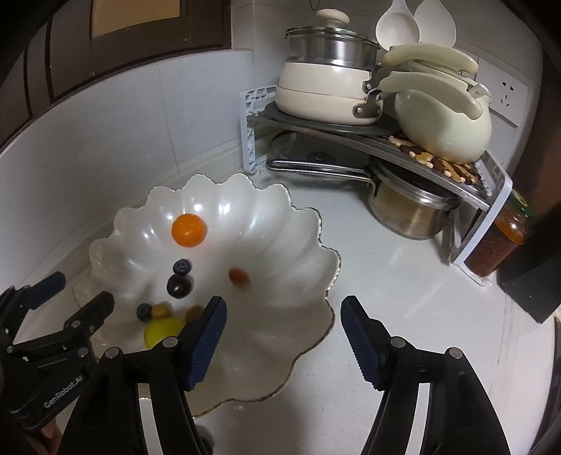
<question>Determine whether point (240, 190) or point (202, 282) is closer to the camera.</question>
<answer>Point (202, 282)</answer>
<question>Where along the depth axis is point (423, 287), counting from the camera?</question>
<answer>Approx. 241 mm</answer>
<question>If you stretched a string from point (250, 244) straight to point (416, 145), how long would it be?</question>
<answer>Approx. 268 mm</answer>
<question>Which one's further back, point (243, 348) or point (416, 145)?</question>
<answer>Point (416, 145)</answer>
